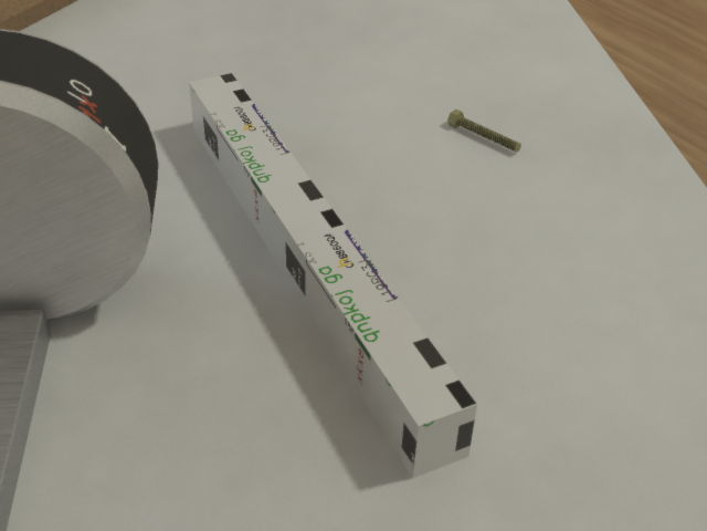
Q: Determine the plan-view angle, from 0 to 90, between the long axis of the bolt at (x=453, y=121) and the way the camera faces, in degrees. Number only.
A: 50
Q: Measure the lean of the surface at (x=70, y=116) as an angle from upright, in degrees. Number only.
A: 34
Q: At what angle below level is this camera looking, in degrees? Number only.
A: 41
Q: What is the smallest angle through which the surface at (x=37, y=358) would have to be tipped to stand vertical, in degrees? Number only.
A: 2
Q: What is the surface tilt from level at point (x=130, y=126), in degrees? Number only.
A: 65
